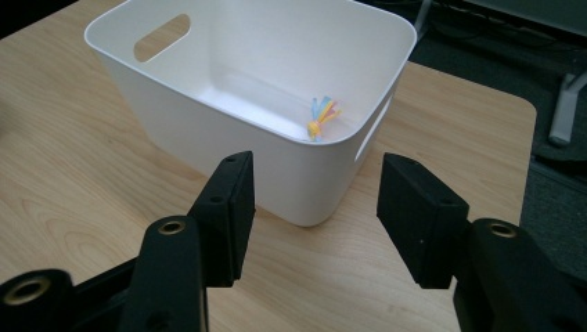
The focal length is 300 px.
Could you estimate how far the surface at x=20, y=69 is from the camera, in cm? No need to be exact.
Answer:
46 cm
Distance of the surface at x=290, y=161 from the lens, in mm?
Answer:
211 mm
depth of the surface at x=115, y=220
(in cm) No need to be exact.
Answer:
32 cm
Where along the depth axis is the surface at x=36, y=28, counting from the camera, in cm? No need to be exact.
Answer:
52 cm
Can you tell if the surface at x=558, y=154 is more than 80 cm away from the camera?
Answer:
yes
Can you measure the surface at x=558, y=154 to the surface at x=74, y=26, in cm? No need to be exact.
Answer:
157 cm
